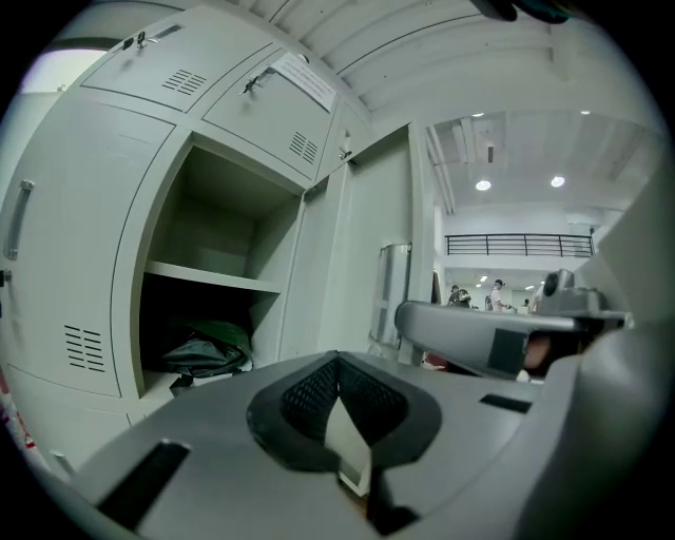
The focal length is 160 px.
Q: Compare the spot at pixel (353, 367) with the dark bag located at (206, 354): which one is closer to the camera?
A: The spot at pixel (353, 367) is closer.
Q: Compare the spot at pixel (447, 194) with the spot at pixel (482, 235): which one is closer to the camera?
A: The spot at pixel (482, 235) is closer.
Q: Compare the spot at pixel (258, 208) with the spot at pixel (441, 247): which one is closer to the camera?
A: The spot at pixel (258, 208) is closer.
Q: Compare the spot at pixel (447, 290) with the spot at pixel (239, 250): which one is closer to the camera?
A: The spot at pixel (239, 250) is closer.
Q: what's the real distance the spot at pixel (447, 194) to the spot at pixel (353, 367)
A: 6.38 m
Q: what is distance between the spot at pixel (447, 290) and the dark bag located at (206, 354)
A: My estimate is 6.08 m.
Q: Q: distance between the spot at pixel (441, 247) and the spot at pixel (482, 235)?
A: Around 1.47 m.
